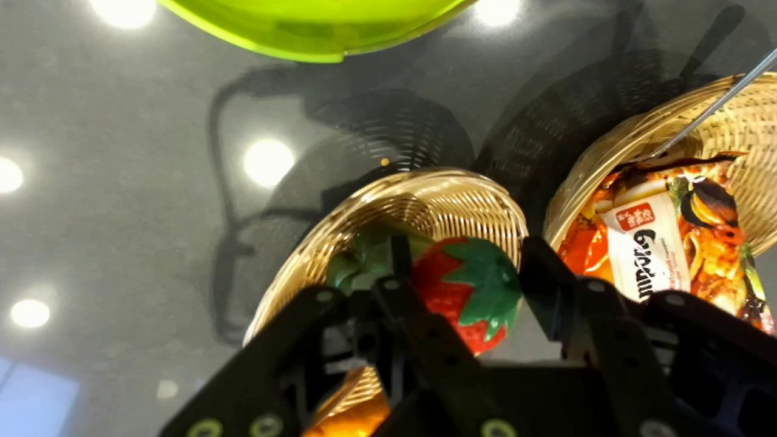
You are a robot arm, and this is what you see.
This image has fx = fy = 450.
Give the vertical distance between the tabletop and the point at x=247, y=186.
0 millimetres

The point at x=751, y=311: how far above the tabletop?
96 millimetres

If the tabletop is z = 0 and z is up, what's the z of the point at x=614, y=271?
70 millimetres

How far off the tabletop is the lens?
267 millimetres

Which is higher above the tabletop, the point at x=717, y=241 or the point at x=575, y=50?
The point at x=717, y=241

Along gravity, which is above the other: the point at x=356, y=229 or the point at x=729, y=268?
The point at x=729, y=268

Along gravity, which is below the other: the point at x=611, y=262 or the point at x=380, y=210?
The point at x=380, y=210

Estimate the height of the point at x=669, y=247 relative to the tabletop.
69 millimetres

